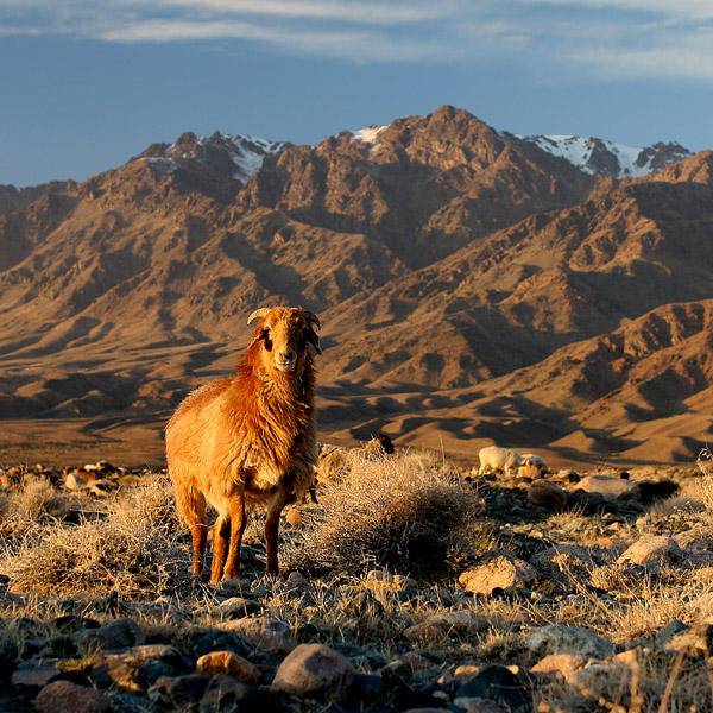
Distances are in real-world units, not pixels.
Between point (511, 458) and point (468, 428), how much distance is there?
36850mm

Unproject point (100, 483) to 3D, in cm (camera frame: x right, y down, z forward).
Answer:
(-543, 268, 1695)

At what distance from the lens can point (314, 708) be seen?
3.54m

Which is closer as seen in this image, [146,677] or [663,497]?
[146,677]

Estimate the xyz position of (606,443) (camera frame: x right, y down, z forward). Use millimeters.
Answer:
(18475, 6451, 59062)

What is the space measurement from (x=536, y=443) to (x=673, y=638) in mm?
58353

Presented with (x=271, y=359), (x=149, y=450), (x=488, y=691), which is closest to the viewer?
(x=488, y=691)

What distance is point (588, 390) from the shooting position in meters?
78.9

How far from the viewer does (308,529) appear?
859 centimetres

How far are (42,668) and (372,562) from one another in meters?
4.38

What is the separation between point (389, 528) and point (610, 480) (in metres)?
8.23

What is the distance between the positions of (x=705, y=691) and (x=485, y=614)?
2.00 m

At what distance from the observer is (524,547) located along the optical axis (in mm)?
9211

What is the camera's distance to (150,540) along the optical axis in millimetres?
7113

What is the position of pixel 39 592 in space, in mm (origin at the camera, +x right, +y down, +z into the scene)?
(-2667, 1986, 6734)

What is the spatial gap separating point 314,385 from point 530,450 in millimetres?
44836

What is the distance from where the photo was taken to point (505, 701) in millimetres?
3596

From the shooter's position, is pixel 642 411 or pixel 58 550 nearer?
pixel 58 550

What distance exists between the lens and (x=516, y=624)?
5.20 m

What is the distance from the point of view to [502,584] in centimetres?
716

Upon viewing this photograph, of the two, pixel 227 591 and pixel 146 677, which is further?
pixel 227 591

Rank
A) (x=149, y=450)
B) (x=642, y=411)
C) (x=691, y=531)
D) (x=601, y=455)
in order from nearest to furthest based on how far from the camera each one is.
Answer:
(x=691, y=531), (x=149, y=450), (x=601, y=455), (x=642, y=411)

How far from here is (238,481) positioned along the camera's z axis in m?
7.09
